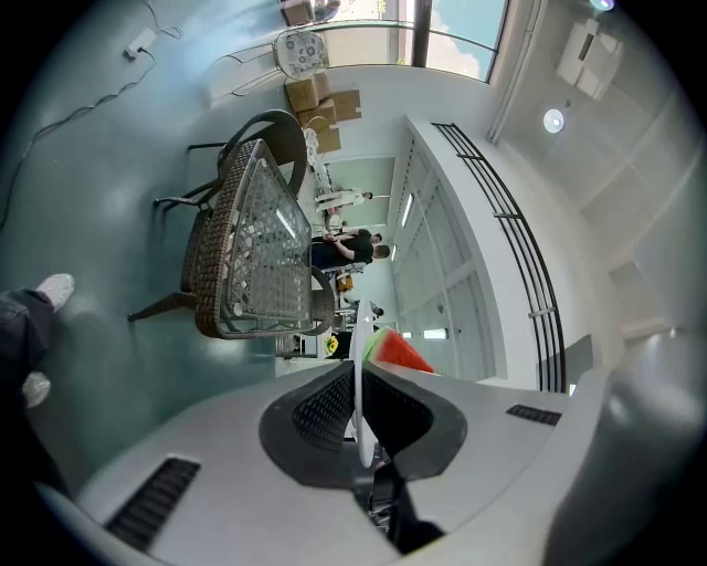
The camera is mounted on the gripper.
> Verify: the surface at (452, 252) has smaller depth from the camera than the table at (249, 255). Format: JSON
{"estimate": false}
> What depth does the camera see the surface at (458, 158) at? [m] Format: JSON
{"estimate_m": 2.09}
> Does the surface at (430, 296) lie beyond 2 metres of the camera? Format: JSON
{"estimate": true}
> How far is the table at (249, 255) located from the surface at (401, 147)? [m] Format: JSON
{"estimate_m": 4.61}
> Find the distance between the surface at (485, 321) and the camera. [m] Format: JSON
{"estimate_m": 1.83}
